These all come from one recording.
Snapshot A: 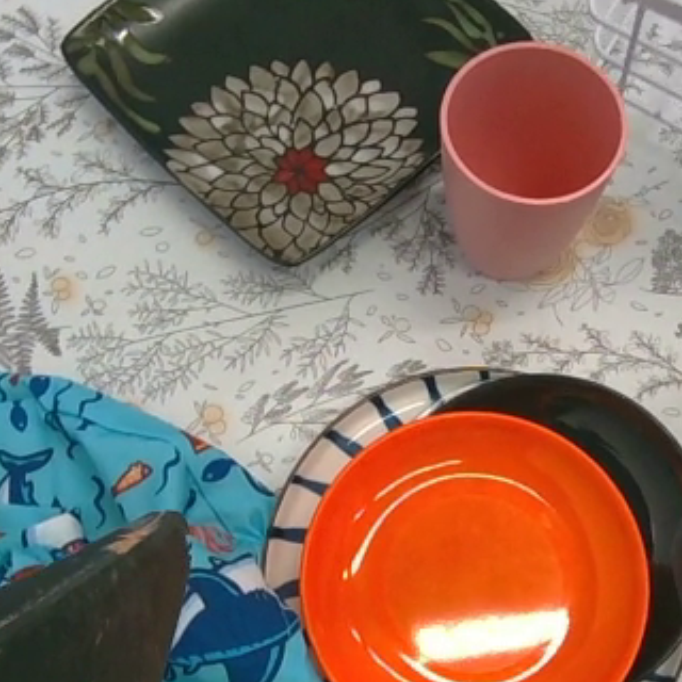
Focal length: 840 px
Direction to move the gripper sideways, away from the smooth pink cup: left.
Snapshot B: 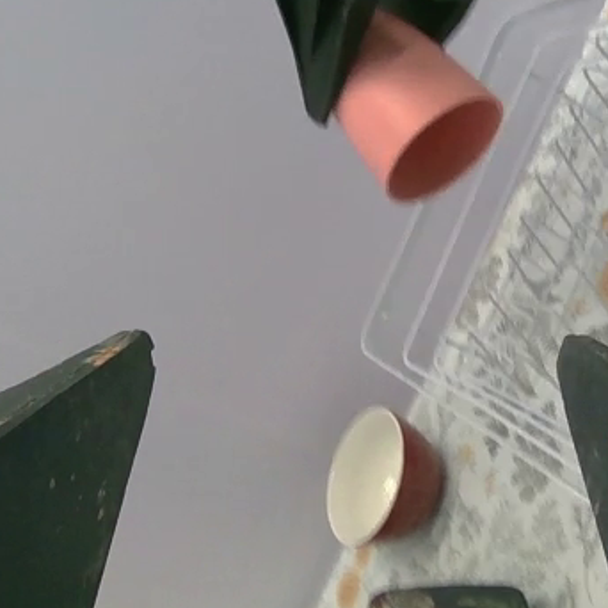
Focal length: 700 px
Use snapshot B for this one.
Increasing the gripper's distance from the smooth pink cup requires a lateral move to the left.
